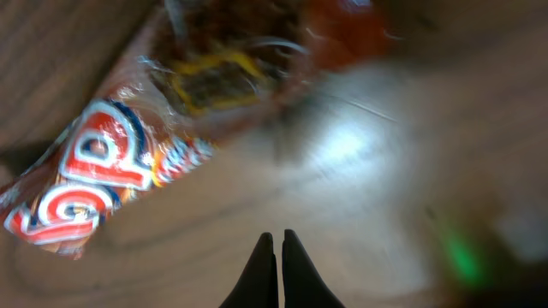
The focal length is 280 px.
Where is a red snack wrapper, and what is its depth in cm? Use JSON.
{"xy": [261, 44], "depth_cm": 9.1}
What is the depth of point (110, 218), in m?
0.15
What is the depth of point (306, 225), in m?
0.14
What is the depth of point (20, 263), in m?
0.18
